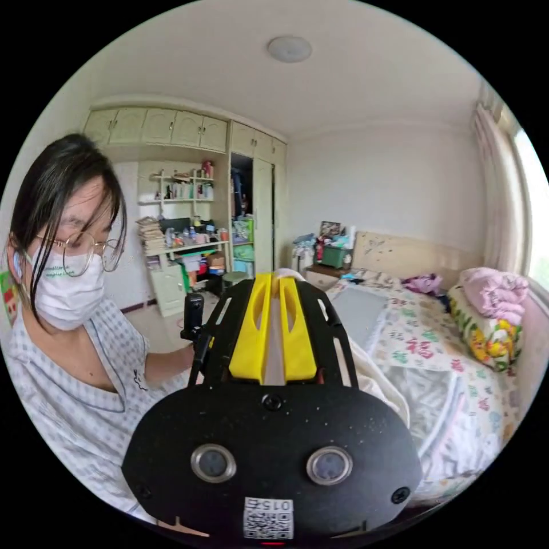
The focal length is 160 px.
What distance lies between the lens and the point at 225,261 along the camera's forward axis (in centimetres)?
267.0

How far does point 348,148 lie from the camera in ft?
6.75

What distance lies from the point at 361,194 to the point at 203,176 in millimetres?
2659

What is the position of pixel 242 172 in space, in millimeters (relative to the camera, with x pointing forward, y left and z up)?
(2466, 588, 1848)

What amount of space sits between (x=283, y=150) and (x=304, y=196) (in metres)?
1.11

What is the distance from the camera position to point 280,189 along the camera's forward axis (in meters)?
2.98

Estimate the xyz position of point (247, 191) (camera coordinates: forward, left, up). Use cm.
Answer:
(266.3, 51.1, 155.8)

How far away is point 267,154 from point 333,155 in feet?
3.96

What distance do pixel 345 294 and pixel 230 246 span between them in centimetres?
190.4

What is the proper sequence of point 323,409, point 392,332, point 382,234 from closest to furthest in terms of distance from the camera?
point 323,409 → point 392,332 → point 382,234

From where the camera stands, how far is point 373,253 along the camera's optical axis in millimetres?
2290

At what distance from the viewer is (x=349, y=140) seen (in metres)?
1.99

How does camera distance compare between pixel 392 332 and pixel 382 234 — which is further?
pixel 382 234

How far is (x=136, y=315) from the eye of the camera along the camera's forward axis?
204.8 centimetres

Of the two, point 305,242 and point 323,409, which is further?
point 305,242

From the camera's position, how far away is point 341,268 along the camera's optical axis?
8.275 feet

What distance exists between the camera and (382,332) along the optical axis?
1.04 m

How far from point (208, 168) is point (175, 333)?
2630 mm

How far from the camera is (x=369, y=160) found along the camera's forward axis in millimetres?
1923

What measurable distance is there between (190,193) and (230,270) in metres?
1.48

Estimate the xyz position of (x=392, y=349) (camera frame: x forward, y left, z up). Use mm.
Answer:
(855, -790, -486)

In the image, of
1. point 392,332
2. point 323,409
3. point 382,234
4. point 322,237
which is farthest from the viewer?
point 322,237
